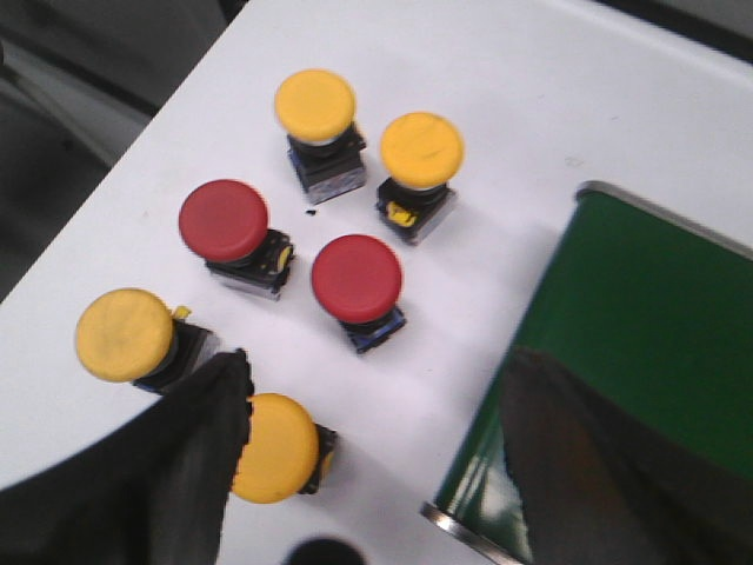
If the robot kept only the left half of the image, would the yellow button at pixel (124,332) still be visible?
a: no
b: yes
b
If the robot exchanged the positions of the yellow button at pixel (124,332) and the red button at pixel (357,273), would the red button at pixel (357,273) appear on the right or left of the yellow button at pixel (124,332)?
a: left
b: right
a
